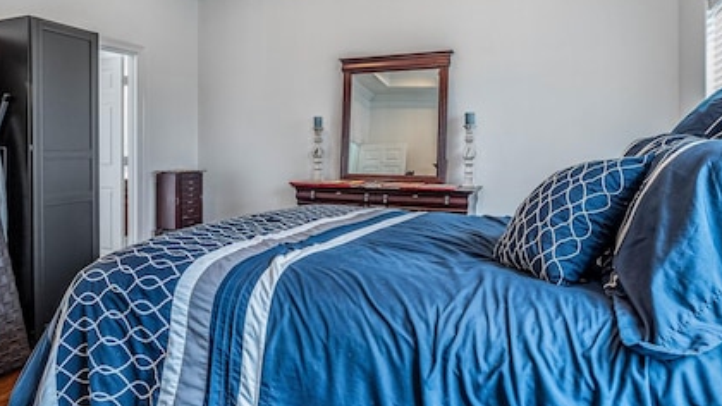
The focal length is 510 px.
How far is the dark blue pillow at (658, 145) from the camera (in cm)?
156.7
